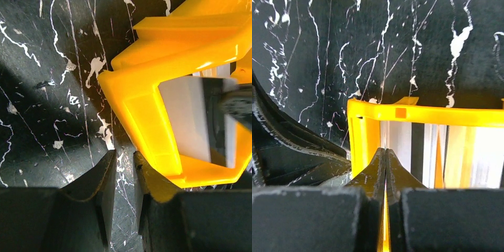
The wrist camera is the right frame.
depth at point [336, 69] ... 215 mm
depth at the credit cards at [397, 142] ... 202 mm
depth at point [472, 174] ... 181 mm
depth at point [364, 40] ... 201 mm
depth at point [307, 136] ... 183 mm
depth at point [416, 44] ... 191 mm
